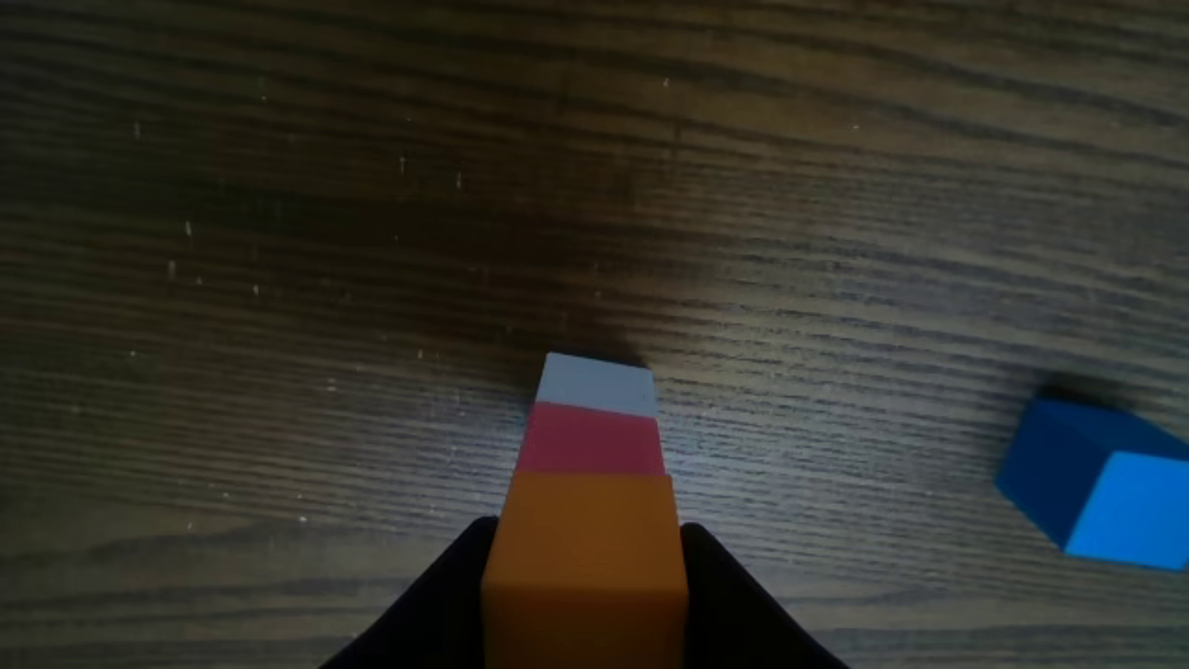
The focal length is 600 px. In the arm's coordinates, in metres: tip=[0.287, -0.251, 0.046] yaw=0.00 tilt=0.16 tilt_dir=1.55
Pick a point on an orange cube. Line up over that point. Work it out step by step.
Orange cube: pixel (582, 580)
Going straight down, the gripper lands at: (584, 557)
Offset right in the image ≈ 0.000 m
Offset up in the image ≈ 0.010 m (measured parallel to the ground, though from here the point appears below the landing spot)
Image right, in the arm's axes = (cos(yaw), sin(yaw)) = (cos(0.00), sin(0.00)) = (1.000, 0.000)
Image up, in the arm's axes = (-sin(yaw), cos(yaw)) = (0.000, 1.000)
Move = offset right × image right + offset up × image up = 0.000 × (1.000, 0.000) + 0.010 × (0.000, 1.000) = (0.000, 0.010) m
Target = tip + move = (0.287, -0.251) + (0.000, 0.010) = (0.287, -0.241) m
Distance to move = √(0.000² + 0.010²) = 0.010 m
Lined up to begin with (within 0.02 m)? 0.010 < 0.02, so yes
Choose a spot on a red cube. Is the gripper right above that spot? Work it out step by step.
Red cube: pixel (593, 441)
Going straight down, the gripper lands at: (584, 557)
Offset right in the image ≈ 0.001 m
Offset up in the image ≈ 0.010 m
Image right, in the arm's axes = (cos(yaw), sin(yaw)) = (cos(0.00), sin(0.00)) = (1.000, 0.000)
Image up, in the arm's axes = (-sin(yaw), cos(yaw)) = (0.000, 1.000)
Move = offset right × image right + offset up × image up = 0.001 × (1.000, 0.000) + 0.010 × (0.000, 1.000) = (0.001, 0.010) m
Target = tip + move = (0.287, -0.251) + (0.001, 0.010) = (0.288, -0.241) m
Distance to move = √(0.001² + 0.010²) = 0.010 m
Lined up (within 0.02 m)? 0.010 < 0.02, so yes
